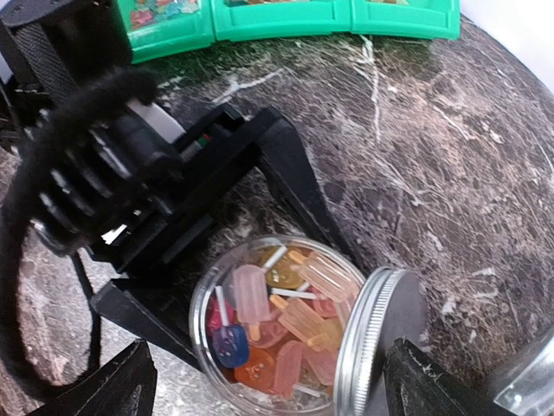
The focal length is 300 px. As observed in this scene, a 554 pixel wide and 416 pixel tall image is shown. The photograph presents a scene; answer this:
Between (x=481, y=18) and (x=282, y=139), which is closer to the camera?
(x=282, y=139)

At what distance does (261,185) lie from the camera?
0.678ft

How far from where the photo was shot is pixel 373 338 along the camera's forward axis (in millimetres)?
89

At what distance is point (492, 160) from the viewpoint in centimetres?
20.6

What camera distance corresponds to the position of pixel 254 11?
0.216m

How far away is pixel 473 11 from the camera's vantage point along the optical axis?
0.956ft

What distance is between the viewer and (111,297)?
117 millimetres

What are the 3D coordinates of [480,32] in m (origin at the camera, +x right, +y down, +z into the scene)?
(0.276, -0.229, 0.271)

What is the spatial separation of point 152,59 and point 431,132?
0.274 meters

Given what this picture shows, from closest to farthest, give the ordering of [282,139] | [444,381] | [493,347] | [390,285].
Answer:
[444,381] < [390,285] < [282,139] < [493,347]

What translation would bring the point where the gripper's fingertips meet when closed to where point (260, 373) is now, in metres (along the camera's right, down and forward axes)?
(-0.004, 0.025, 0.031)

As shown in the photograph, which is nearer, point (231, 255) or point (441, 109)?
point (231, 255)

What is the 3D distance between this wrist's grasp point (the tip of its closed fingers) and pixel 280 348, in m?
0.034

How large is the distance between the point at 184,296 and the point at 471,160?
24.2cm

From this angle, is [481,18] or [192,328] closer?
[192,328]

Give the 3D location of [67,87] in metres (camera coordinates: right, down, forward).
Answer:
(-0.090, -0.053, 0.103)

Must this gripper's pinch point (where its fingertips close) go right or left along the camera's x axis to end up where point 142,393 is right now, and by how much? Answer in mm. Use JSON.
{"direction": "left", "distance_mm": 44}

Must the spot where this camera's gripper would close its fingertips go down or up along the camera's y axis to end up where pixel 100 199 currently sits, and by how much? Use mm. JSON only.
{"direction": "up", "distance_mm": 54}

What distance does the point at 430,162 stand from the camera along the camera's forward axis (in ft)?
0.680

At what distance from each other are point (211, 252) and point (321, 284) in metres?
0.086

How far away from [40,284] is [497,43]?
56.2cm

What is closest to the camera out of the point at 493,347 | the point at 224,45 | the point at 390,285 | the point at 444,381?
the point at 444,381

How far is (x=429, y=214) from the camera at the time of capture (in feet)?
0.633

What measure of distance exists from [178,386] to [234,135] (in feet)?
0.512

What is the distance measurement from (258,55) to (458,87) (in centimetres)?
19.9

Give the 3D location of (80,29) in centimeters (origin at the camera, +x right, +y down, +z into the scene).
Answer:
(-8.1, -7.6, 9.3)

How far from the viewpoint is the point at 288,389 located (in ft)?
0.394
